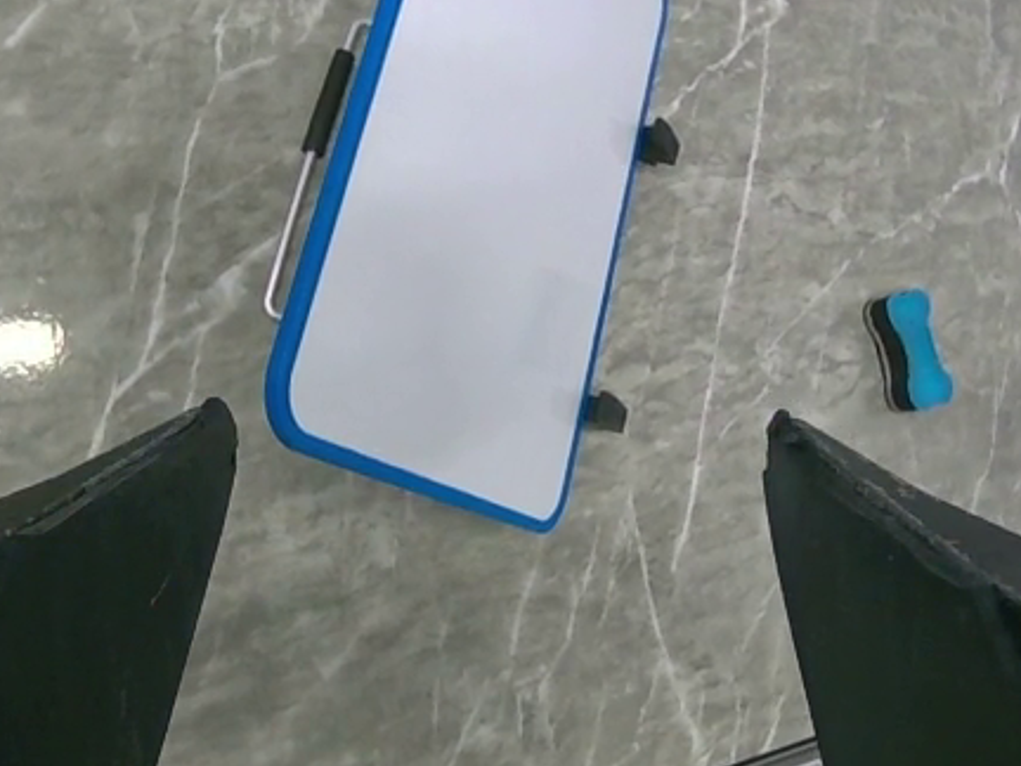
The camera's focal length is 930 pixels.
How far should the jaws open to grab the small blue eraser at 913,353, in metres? Just about 0.035 metres.
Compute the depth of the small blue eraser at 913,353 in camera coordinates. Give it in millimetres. It's roughly 554 millimetres from the lens.
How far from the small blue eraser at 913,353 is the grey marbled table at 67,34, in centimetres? About 47.7 centimetres apart.
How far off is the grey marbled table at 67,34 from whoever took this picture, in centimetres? Close to 38.6 centimetres.
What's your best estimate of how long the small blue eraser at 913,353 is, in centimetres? Looks like 7.3 centimetres.
